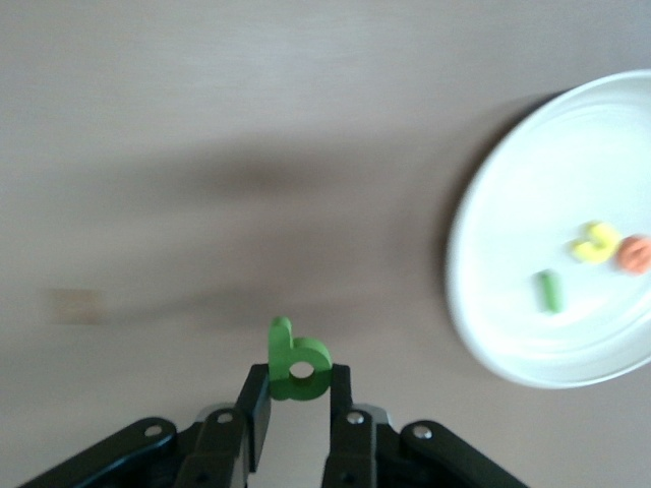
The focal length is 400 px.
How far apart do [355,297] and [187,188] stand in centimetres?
12.2

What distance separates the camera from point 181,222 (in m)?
0.227

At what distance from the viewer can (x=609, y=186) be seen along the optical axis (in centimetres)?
24.7

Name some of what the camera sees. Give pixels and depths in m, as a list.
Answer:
- beige plate (488,276): 0.253 m

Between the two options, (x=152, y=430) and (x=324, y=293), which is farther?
(x=324, y=293)

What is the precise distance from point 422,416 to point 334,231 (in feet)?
0.523

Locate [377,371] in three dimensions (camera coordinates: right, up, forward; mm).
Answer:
(35, -88, 274)

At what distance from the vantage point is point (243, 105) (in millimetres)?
212

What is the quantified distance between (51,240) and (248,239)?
0.111 metres

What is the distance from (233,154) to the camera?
219 millimetres

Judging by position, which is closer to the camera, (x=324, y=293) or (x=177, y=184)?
(x=177, y=184)

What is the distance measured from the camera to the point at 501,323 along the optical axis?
0.262 meters

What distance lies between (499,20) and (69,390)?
34.2 centimetres

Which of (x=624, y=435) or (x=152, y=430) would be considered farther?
(x=624, y=435)

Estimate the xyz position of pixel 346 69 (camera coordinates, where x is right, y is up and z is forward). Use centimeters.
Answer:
(1.0, 9.6, 21.3)

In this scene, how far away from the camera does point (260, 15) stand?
0.200m

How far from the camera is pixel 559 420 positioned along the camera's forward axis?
0.308 m

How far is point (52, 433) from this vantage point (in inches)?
10.22
